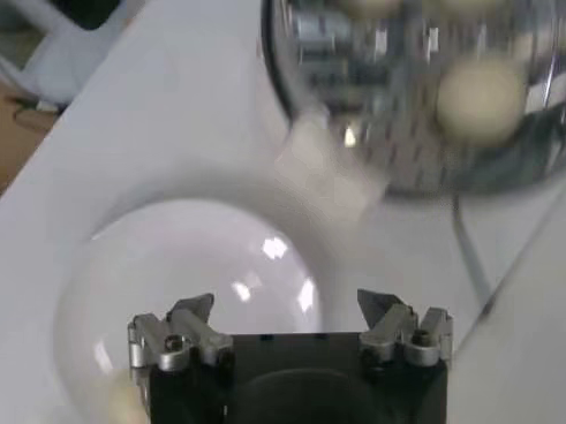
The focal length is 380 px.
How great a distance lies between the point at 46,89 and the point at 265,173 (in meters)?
0.723

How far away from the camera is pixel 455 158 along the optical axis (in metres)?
0.347

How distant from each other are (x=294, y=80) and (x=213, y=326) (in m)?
0.312

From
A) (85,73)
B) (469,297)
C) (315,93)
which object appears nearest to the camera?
(315,93)

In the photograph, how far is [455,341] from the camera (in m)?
0.537

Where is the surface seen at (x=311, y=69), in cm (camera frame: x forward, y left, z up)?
(33.0, -2.5, 12.3)

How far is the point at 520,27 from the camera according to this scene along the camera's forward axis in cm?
35.9

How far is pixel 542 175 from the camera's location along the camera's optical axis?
1.039 ft

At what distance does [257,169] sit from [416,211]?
22.4 centimetres

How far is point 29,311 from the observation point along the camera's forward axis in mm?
432

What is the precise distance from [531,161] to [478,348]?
1.066 feet

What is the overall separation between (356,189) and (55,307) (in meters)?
0.349

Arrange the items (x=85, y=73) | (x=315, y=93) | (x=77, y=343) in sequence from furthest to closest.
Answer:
(x=85, y=73) → (x=77, y=343) → (x=315, y=93)

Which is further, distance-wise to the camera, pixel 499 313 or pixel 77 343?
pixel 499 313

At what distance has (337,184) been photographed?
28.7 cm

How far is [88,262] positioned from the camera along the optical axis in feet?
1.384

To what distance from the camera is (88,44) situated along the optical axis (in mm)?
885

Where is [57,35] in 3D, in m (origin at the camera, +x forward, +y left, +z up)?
(0.873, 0.526, 0.411)

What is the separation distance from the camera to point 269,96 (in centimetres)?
47.8

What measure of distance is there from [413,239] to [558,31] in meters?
0.273

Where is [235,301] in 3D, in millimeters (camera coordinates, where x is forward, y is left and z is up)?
(472, 59, -112)

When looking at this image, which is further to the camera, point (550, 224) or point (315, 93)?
point (550, 224)

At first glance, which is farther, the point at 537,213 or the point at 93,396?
the point at 537,213
